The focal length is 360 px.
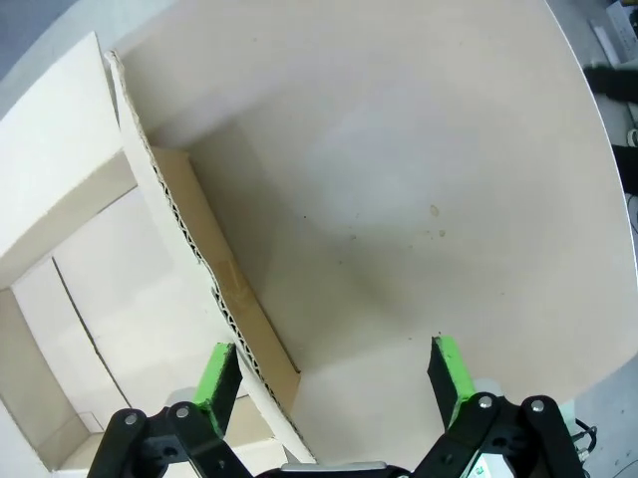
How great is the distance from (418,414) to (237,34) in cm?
42.8

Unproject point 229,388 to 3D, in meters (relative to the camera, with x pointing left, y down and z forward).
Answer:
(0.033, 0.052, 0.123)

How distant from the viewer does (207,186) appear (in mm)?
327

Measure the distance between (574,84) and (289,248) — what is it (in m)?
0.334

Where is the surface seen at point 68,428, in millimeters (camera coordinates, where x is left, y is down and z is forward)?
(357, 258, 378)

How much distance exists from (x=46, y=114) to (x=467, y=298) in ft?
1.392

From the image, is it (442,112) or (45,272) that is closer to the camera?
(442,112)

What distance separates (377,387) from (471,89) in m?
0.304

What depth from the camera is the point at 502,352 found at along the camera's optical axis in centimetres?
32.8

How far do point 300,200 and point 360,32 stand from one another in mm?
167

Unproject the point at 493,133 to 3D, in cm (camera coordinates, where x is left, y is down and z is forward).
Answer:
(-15.9, -10.4, 29.2)

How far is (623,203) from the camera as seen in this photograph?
287mm

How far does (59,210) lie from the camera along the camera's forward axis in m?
0.262

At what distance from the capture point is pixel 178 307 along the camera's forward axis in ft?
1.147

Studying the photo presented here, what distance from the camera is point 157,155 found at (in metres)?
0.259

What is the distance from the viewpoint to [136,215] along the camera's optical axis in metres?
0.337

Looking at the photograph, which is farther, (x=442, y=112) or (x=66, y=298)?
(x=66, y=298)

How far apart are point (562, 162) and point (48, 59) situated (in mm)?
603

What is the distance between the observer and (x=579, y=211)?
29.5cm

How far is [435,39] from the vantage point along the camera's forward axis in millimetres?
282
